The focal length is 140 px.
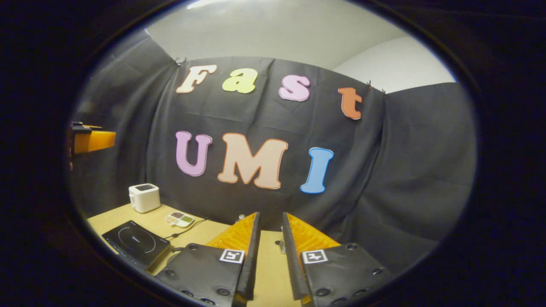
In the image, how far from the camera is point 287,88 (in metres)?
0.876

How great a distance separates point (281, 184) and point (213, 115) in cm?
69.8

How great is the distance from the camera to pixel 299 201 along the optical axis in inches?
34.54

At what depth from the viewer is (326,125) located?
88.7 cm

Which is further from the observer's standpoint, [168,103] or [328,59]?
[328,59]

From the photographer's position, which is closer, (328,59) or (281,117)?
(281,117)

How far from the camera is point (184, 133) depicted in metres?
0.824

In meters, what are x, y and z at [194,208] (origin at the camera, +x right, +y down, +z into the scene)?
(-0.576, 0.423, 0.809)

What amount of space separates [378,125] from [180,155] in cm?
154.5

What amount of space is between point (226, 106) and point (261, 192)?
69.7 cm

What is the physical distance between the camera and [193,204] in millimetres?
811

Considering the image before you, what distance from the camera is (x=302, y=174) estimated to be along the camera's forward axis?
87.6 centimetres

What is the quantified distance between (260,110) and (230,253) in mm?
906

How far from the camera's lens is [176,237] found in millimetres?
438

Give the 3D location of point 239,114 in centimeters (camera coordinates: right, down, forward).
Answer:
(-23.1, -32.0, 85.0)

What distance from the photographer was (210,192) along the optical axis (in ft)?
2.695

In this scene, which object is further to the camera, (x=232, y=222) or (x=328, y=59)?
(x=328, y=59)

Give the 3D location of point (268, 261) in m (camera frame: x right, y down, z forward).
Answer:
(-0.028, 0.555, 0.467)

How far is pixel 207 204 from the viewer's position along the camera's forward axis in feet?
2.675

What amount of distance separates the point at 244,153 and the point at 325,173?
1.838 ft

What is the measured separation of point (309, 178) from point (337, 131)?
434 mm
